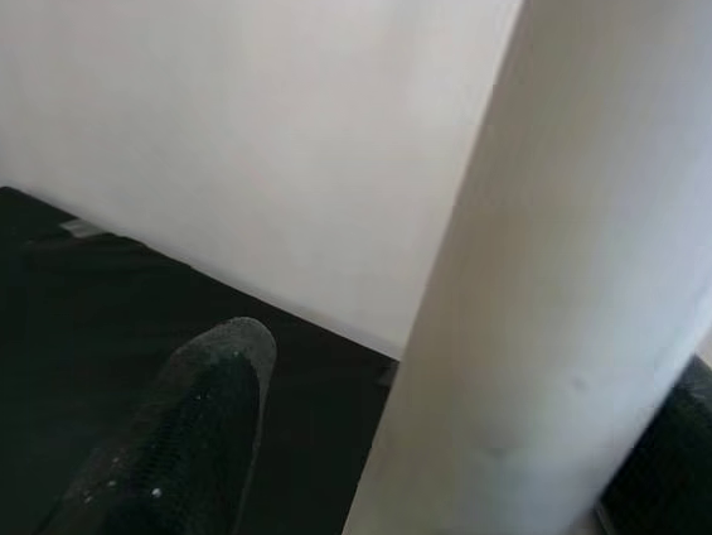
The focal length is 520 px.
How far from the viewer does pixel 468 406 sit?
6.1 cm

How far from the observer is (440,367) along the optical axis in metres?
0.06

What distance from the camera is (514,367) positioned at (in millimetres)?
59

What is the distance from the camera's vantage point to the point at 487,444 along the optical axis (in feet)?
0.20

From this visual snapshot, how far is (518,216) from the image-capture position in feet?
0.19

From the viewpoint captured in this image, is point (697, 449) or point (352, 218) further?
point (352, 218)

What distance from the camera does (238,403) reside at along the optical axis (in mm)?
77

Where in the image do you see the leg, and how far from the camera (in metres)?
(574,292), 0.056 metres

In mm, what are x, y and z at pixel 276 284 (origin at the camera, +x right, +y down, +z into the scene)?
(-86, 19, 567)

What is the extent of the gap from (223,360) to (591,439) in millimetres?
52

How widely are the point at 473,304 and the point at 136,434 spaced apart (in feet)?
0.14

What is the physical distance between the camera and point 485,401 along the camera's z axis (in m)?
0.06

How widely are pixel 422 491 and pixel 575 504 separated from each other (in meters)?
0.02

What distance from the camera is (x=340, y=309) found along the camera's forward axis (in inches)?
21.18

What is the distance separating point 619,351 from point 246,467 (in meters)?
0.05

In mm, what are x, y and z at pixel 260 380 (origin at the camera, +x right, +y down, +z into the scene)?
(-16, 19, 85)

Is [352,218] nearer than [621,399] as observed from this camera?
No

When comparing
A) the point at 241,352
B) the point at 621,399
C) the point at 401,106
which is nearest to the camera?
the point at 621,399
